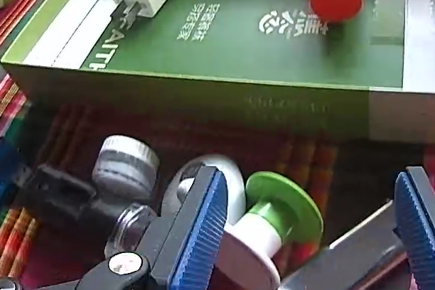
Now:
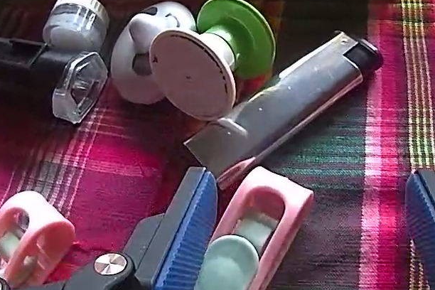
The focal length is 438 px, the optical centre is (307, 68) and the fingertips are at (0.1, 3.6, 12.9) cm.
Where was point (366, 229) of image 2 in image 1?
out of view
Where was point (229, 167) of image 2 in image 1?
out of view
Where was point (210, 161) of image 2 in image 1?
out of view
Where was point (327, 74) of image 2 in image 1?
[373, 250]
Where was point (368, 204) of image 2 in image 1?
out of view
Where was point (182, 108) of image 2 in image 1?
[229, 276]
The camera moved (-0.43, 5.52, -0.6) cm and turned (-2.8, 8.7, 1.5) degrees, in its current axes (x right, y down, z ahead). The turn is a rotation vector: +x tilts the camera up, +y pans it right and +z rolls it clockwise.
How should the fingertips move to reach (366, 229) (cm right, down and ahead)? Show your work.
Same point in image 1: out of view, so can't triangulate
Depth ≈ 12.7 cm
Right of the camera ≈ 1.8 cm
Down from the camera ≈ 4.9 cm
From the fingertips = (right, down, depth) − fingertips = (1.8, 4.9, 12.7) − (0.1, 3.6, 12.9) = (1.7, 1.3, -0.2) cm
If I closed now, would that point be between the fingertips? maybe
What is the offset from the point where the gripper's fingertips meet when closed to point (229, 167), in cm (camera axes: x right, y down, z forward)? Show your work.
Same point in image 1: out of view, so can't triangulate
Depth ≈ 13.3 cm
Right of the camera = (x − centre x) × depth / focal length = (229 − 307) × 13.3 / 438 = -2.4 cm
Down from the camera = (y − centre y) × depth / focal length = (167 − 68) × 13.3 / 438 = 3.0 cm
From the fingertips = (right, down, depth) − fingertips = (-2.4, 3.0, 13.3) − (0.1, 3.6, 12.9) = (-2.5, -0.6, 0.4) cm
If I closed now, would that point be between the fingertips? maybe
